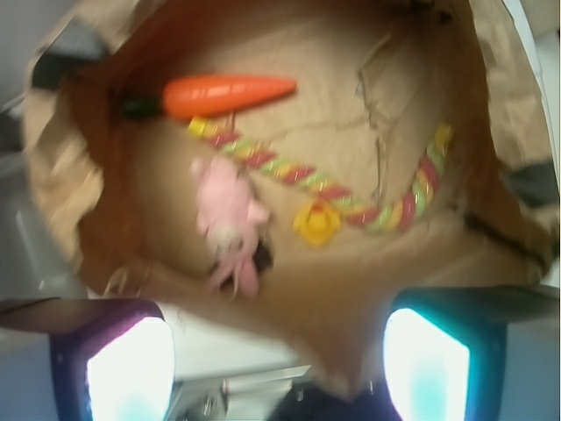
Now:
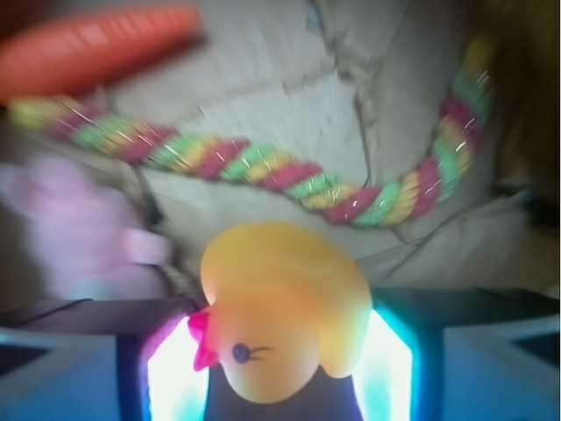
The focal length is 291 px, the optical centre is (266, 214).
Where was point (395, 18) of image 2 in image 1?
[410, 94]
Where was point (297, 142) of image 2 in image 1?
[338, 160]
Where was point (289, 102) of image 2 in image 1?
[338, 136]
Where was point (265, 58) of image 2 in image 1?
[328, 109]
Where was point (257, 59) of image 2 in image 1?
[323, 109]
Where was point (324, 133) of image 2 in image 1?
[355, 157]
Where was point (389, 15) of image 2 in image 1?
[406, 92]
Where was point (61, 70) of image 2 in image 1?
[213, 102]
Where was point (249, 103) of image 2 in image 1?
[314, 134]
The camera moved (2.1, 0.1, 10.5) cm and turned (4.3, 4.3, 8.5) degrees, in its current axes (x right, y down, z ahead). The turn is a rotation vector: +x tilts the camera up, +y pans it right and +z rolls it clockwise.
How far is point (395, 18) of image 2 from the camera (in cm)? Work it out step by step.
In image 1: (410, 94)
Lens distortion: too large to triangulate
Depth by eye: about 12.8 cm
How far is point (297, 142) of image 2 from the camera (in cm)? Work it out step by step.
In image 1: (338, 160)
Lens distortion: small
Without the rotation = (338, 160) rotated by (-4.3, -4.3, -8.5) degrees = (308, 175)
Shift in y = 175 - 142 = 33 px
Pixels from centre = 175 - 214 = -39 px
Depth = (focal length * move down - pixels from centre * move ahead) / shift = (291 * 0.1 - (-39) * 10.5) / 33 = (29.1 - (-409.5)) / 33 = 438.6 / 33 = 13.3 cm
